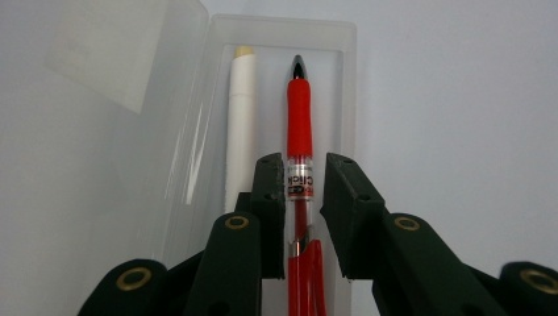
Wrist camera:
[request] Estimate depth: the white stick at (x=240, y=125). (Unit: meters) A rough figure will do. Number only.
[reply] 0.13
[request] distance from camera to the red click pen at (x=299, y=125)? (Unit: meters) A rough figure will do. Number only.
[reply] 0.12
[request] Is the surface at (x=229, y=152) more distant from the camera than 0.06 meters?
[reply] Yes
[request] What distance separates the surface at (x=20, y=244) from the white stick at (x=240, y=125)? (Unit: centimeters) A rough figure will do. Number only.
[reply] 12
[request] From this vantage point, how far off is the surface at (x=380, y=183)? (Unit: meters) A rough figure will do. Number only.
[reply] 0.14
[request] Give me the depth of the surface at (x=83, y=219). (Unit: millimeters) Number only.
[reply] 135
